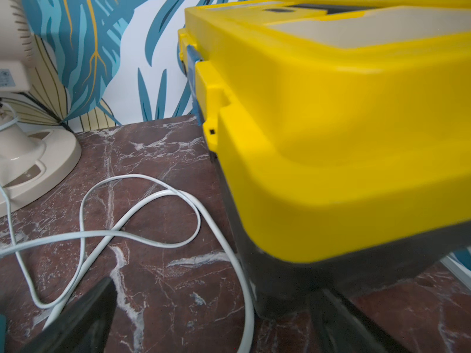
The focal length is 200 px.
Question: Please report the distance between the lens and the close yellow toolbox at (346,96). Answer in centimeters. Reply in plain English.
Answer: The photo places the close yellow toolbox at a depth of 4.7 cm.

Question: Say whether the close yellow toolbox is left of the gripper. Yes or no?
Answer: No

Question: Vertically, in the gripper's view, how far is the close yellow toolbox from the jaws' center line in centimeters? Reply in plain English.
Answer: Seen from the wrist camera, the close yellow toolbox sits off the gripper axis vertically, at 8.2 cm up.

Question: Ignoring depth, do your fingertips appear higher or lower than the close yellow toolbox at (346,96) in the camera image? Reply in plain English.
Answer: The fingertips are lower in the camera image.

